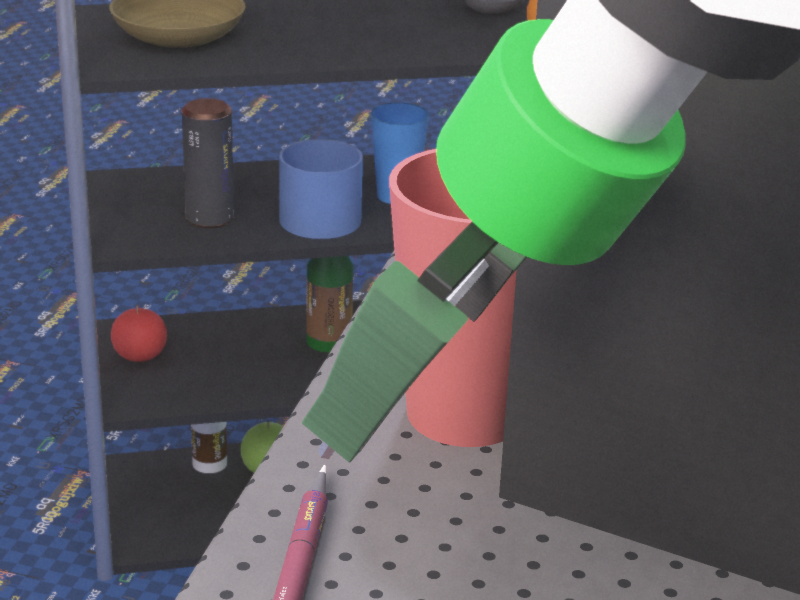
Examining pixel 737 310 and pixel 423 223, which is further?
pixel 423 223

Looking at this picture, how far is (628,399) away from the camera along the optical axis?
0.62 m

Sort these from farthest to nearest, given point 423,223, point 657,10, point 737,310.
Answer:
point 423,223 → point 737,310 → point 657,10

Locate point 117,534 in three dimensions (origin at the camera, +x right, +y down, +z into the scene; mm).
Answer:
(-339, 281, 1943)

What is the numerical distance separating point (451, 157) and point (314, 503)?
220 millimetres

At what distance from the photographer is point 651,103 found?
0.43m

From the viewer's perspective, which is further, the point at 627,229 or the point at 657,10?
the point at 627,229

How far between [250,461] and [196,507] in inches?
3.50

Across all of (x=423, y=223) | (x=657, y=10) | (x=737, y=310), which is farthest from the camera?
(x=423, y=223)

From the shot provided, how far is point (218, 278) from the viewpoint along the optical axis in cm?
253.2

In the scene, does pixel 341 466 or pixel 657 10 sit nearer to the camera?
pixel 657 10

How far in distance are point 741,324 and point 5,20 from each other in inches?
124.03

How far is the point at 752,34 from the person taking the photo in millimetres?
396

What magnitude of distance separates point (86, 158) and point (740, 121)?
8.071 ft

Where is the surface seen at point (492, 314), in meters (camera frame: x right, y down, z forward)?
(0.038, 0.006, 0.659)

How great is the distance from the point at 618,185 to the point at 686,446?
0.20 m

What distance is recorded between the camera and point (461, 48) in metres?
1.71

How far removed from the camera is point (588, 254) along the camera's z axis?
1.541 ft

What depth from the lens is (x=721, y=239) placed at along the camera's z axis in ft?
1.87

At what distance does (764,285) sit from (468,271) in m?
0.16

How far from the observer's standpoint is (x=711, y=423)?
605mm

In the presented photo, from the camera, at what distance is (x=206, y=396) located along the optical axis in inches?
72.65

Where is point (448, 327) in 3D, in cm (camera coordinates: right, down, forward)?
(1.3, 0.7, 44.2)
